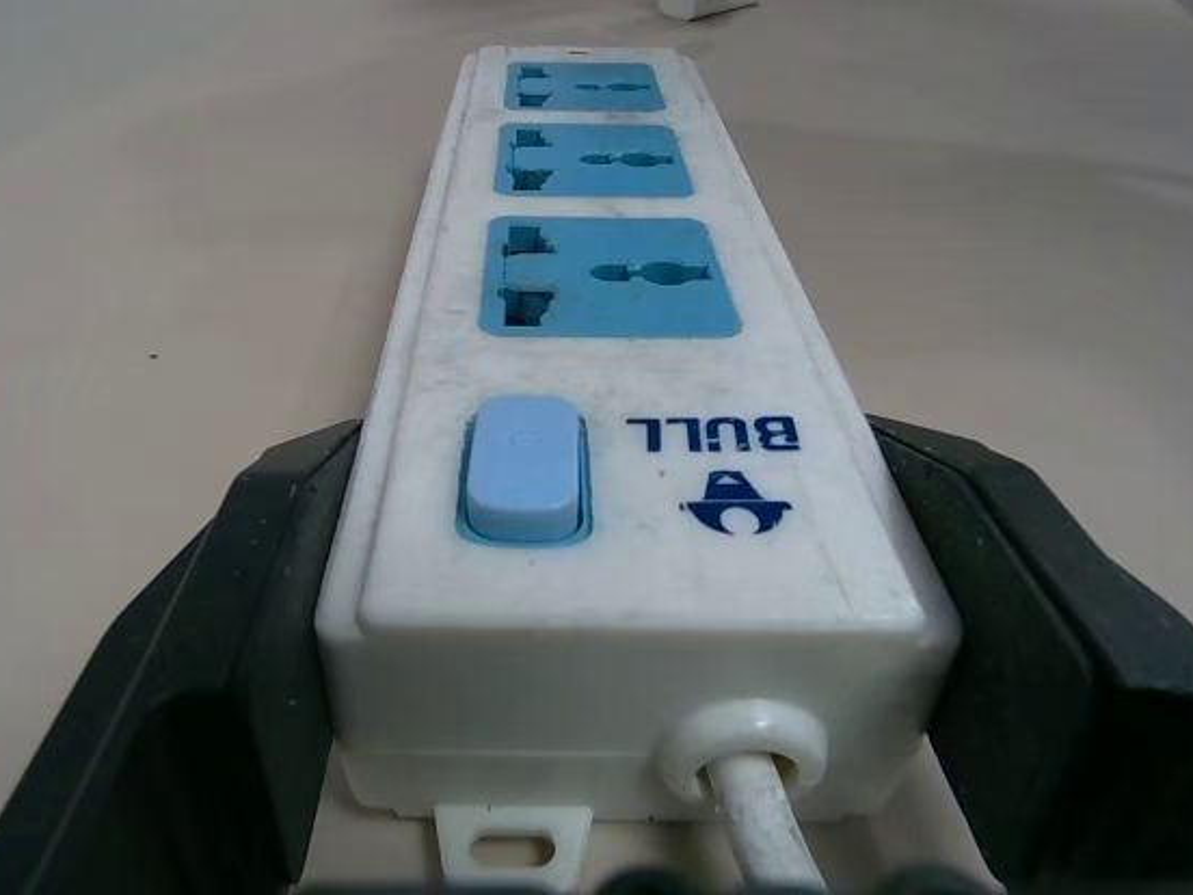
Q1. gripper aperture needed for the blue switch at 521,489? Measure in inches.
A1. 0.4 in

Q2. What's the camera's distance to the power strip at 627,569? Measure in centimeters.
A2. 7.6 cm

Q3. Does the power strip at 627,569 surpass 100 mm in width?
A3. no

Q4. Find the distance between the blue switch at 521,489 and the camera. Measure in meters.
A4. 0.079 m

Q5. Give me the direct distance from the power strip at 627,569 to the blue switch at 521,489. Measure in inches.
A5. 0.5 in

